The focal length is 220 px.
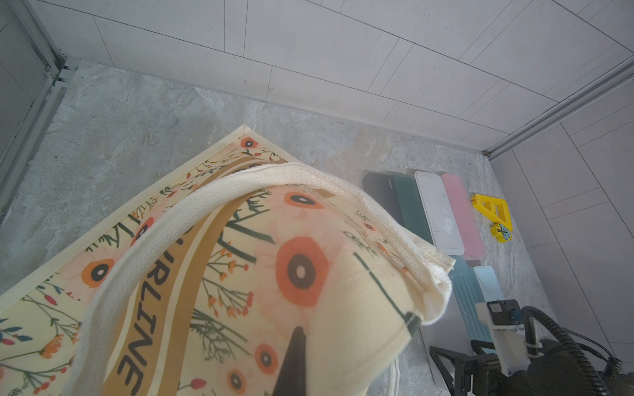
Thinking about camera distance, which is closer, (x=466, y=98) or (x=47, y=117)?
(x=47, y=117)

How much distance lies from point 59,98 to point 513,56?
0.889m

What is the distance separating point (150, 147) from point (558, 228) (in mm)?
1053

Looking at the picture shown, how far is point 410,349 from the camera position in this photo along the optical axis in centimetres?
40.3

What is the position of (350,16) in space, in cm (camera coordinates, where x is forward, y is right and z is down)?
(40.4, 7.6, -32.6)

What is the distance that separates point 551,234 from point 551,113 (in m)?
0.324

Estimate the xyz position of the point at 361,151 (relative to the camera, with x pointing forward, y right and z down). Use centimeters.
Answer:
(55.4, 13.1, -13.0)

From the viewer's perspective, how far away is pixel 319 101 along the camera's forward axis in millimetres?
548

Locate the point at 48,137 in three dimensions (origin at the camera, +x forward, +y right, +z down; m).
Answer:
(0.340, -0.401, -0.102)

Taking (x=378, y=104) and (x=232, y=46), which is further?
(x=378, y=104)

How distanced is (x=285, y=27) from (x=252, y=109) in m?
0.158

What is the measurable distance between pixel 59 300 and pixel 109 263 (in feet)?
0.181

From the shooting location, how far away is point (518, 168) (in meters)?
0.730

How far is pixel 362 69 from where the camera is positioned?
0.487m

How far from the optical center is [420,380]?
1.272ft

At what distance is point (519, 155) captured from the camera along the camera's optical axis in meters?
0.744

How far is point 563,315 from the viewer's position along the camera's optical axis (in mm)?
604

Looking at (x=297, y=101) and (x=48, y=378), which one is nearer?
(x=48, y=378)

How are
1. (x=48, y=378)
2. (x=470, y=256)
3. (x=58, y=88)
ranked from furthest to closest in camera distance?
(x=470, y=256)
(x=58, y=88)
(x=48, y=378)

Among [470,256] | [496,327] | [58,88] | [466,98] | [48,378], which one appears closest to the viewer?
[48,378]

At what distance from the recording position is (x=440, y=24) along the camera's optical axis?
428 millimetres

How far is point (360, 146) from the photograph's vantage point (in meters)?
0.559

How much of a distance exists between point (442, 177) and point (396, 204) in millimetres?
203
